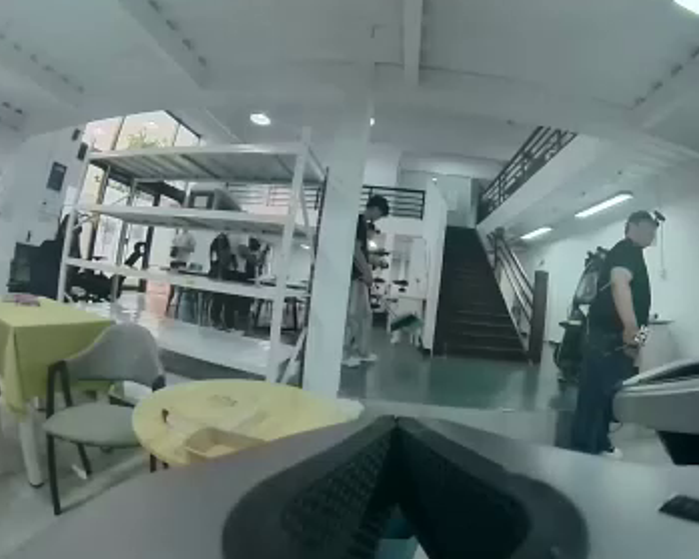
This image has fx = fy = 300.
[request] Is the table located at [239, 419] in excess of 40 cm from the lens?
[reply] yes
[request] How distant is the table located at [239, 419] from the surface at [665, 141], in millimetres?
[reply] 3638 mm
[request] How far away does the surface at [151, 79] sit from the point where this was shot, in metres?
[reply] 2.457 m
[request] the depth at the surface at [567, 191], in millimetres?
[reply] 3550 mm
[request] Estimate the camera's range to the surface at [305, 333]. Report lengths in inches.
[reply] 83.4 in
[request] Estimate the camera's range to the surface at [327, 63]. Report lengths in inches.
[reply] 86.4 in
